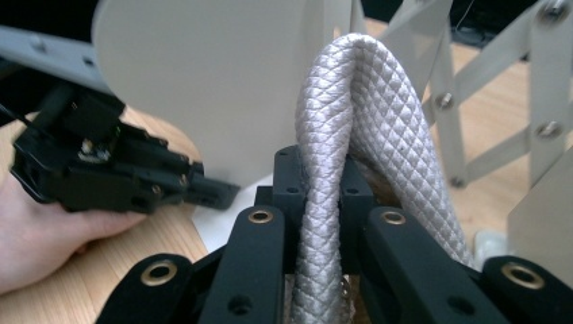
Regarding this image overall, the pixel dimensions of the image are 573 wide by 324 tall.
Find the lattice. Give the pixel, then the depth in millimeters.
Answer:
(497, 70), 132 millimeters

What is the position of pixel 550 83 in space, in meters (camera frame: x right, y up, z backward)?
(0.115, 0.034, -0.127)

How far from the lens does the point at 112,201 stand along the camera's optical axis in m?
0.190

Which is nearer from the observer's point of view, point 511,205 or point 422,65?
point 422,65

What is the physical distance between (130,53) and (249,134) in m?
0.099

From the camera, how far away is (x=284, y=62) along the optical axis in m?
0.199

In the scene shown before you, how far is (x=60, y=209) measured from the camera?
0.190m

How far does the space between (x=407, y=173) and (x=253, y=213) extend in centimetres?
5.0

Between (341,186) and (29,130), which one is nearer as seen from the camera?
(341,186)

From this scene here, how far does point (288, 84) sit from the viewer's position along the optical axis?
0.213 m

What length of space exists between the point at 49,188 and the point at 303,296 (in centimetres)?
17.3

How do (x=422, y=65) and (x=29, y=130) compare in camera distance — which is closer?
(x=422, y=65)

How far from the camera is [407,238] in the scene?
0.210ft

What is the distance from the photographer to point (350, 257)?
0.082 metres

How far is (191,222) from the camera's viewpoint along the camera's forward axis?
24.4 centimetres

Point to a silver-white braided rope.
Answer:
[352,88]

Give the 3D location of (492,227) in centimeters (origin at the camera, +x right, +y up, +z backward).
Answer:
(15.0, -4.8, -21.2)

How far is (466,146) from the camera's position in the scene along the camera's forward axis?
0.866 feet
